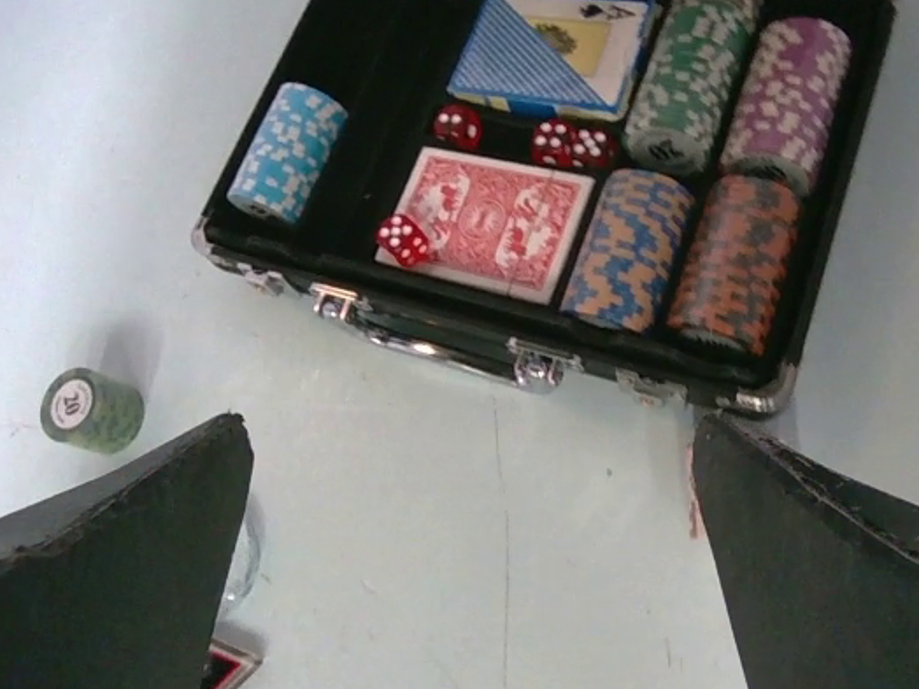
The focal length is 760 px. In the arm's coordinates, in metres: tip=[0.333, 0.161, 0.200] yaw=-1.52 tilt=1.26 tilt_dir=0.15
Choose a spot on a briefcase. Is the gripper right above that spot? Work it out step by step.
Briefcase: pixel (534, 179)
Where the gripper would land: (618, 535)
Error right in the image ≈ -0.022 m
Error up in the image ≈ 0.160 m
Image right, in the arm's axes = (cos(yaw), sin(yaw)) = (cos(-1.52), sin(-1.52)) = (0.051, -0.999)
Image up, in the arm's axes = (-sin(yaw), cos(yaw)) = (0.999, 0.051)
Move = error right * image right + error up * image up = -0.022 * (0.051, -0.999) + 0.160 * (0.999, 0.051) = (0.159, 0.030) m
Goal = tip + move = (0.333, 0.161) + (0.159, 0.030) = (0.492, 0.191) m
Distance to move = sqrt(0.159^2 + 0.030^2) = 0.162 m
Lined up (within 0.02 m)? 0.162 >= 0.02, so no
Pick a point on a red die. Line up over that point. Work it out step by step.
Red die: pixel (400, 235)
Where the gripper would land: (618, 535)
Error right in the image ≈ -0.080 m
Error up in the image ≈ 0.130 m
Image right, in the arm's axes = (cos(yaw), sin(yaw)) = (cos(-1.52), sin(-1.52)) = (0.051, -0.999)
Image up, in the arm's axes = (-sin(yaw), cos(yaw)) = (0.999, 0.051)
Move = error right * image right + error up * image up = -0.080 * (0.051, -0.999) + 0.130 * (0.999, 0.051) = (0.126, 0.087) m
Goal = tip + move = (0.333, 0.161) + (0.126, 0.087) = (0.459, 0.248) m
Distance to move = sqrt(0.126^2 + 0.087^2) = 0.153 m
Lined up before moving (within 0.02 m)? 0.153 >= 0.02, so no
